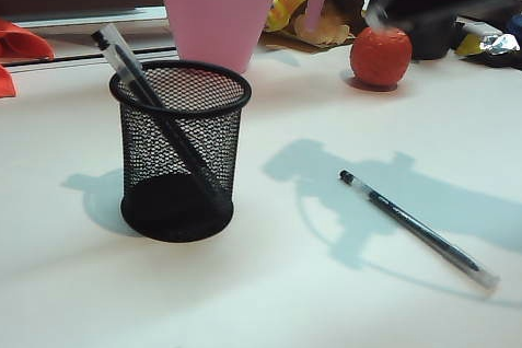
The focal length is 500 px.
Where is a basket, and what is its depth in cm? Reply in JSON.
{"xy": [182, 152], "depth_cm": 30.6}
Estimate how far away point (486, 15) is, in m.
0.843
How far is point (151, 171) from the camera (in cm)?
31.8
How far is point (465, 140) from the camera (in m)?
0.509
